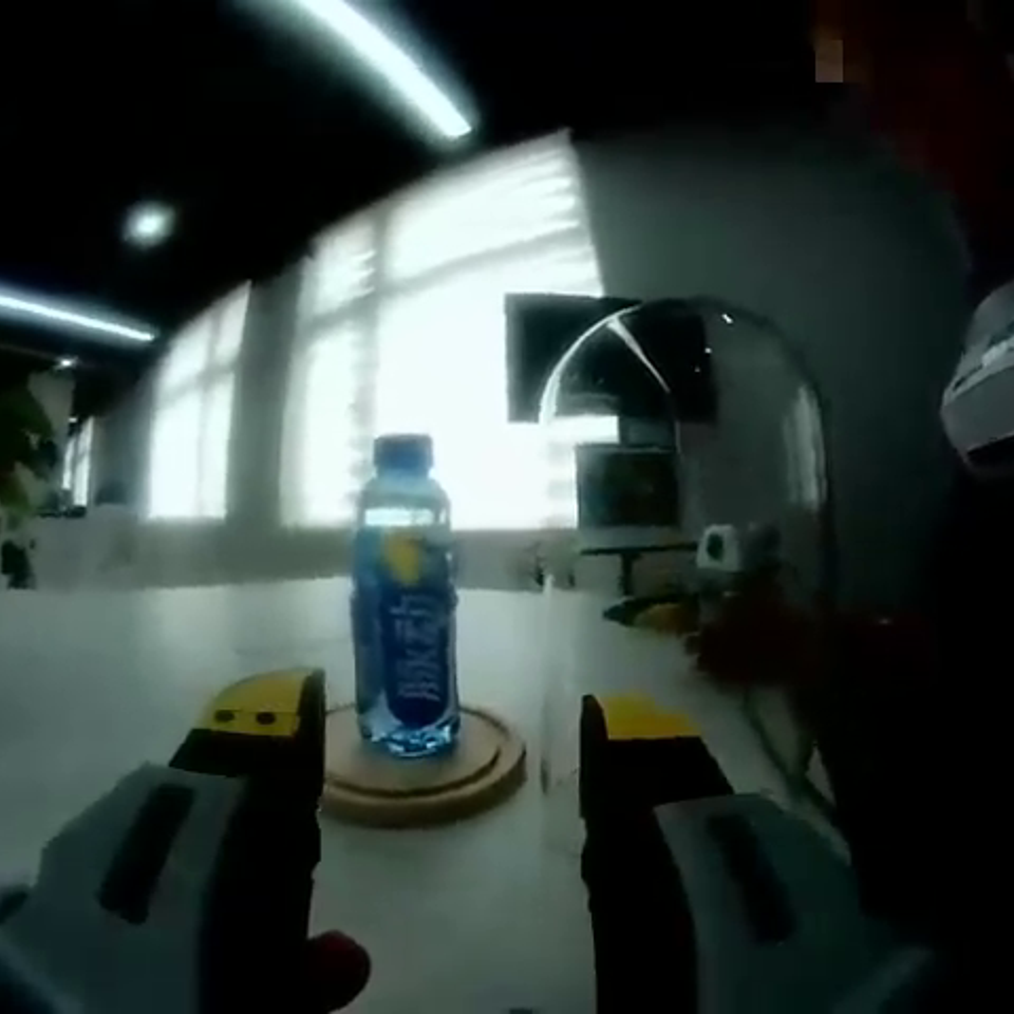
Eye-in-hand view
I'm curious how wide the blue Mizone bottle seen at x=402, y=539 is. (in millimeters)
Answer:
64 millimeters.
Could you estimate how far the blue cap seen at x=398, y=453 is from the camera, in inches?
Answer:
11.2 inches.
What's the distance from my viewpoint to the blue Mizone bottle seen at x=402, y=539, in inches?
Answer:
10.3 inches.
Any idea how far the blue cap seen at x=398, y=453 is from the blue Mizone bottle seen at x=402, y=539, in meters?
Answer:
0.058 meters.
